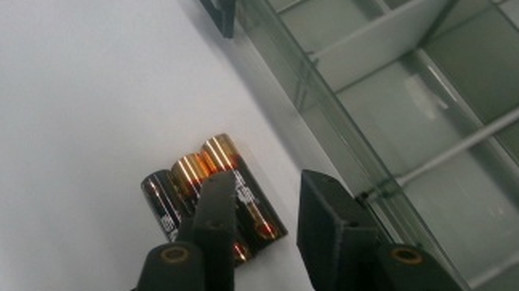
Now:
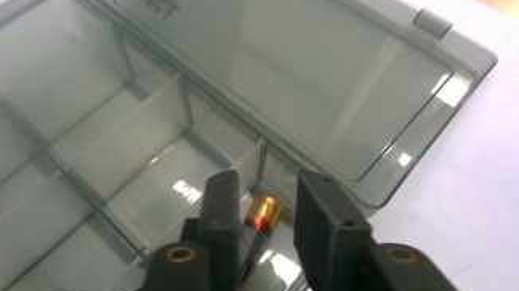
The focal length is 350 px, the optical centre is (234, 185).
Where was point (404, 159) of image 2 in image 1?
out of view
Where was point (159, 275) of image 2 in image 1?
on the gripper
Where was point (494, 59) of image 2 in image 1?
out of view
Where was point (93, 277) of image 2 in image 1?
[404, 117]
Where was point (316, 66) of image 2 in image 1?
out of view
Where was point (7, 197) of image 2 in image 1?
[313, 15]
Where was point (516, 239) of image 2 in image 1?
out of view
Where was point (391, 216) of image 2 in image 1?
out of view
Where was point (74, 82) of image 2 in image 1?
out of view
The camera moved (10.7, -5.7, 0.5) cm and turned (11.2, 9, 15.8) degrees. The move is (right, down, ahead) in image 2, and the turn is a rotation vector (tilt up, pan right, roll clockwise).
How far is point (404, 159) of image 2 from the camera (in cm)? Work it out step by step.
In image 1: out of view, so can't triangulate
Estimated depth ≈ 18.1 cm
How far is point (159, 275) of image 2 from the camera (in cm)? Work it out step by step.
In image 1: it moves with the camera, so can't triangulate
Estimated depth ≈ 6.3 cm
